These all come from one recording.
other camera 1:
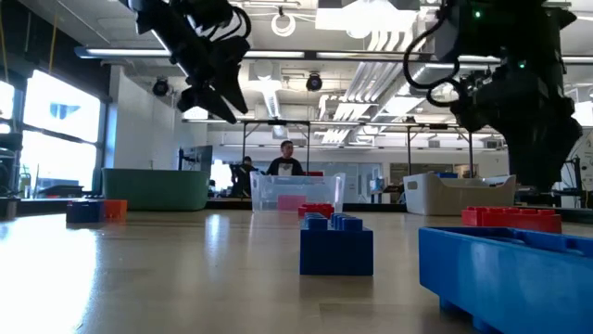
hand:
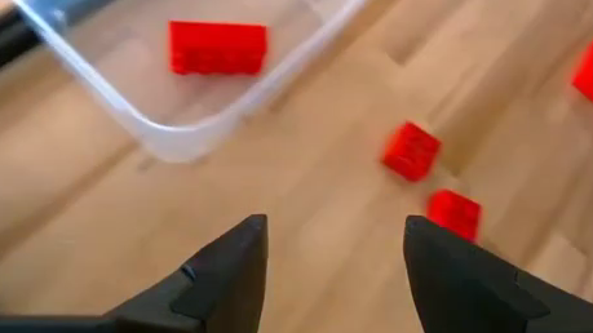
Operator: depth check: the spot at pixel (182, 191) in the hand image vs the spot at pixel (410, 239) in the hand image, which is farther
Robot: spot at pixel (182, 191) in the hand image
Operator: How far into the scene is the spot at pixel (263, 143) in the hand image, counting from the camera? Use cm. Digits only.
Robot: 30.0
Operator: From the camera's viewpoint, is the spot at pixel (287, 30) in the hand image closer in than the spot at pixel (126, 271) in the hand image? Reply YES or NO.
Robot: NO.
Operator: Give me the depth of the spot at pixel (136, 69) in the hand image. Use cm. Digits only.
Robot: 29.2
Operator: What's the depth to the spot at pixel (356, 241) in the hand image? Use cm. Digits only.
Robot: 29.4
